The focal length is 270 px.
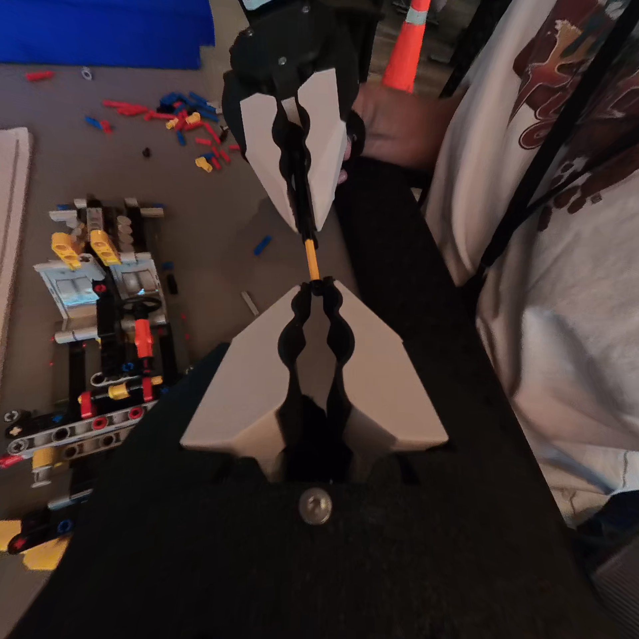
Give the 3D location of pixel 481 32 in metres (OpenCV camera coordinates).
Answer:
(0.820, -1.453, 1.356)

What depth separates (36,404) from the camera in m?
0.16

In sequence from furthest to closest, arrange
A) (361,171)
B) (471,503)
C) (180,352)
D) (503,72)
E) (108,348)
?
(361,171)
(503,72)
(180,352)
(108,348)
(471,503)

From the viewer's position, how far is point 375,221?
0.887 feet

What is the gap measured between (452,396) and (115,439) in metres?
0.17

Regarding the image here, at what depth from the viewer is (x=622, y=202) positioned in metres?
0.17

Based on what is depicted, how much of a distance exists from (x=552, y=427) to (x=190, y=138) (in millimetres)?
449

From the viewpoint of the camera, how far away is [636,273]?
16.9 cm

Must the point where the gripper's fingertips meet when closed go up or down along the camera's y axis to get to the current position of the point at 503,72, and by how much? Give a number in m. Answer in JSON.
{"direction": "up", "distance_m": 0.195}

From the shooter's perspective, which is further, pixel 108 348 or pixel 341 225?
pixel 341 225

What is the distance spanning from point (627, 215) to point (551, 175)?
2.41 inches

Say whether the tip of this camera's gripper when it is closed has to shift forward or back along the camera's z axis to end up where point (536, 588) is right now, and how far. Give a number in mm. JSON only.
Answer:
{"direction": "back", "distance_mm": 112}

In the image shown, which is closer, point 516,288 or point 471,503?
point 471,503

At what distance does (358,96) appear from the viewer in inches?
9.21

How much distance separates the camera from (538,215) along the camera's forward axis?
0.716 ft

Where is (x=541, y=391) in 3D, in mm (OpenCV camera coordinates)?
(189, 61, 228)

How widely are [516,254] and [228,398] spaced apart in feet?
0.88

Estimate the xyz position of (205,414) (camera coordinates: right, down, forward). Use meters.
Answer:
(-0.030, 0.025, 0.071)

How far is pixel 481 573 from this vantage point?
0.138 feet

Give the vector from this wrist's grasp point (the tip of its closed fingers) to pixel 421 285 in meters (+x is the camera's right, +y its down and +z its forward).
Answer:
(0.094, -0.017, 0.094)

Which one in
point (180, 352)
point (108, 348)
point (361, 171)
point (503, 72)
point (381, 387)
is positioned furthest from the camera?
point (361, 171)

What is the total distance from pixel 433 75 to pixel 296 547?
3383mm

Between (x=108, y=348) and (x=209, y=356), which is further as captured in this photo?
(x=108, y=348)

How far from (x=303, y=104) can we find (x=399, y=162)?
22.1cm

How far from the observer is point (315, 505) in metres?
0.05

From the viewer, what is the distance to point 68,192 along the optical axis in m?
0.22

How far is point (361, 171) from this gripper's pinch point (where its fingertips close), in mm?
226
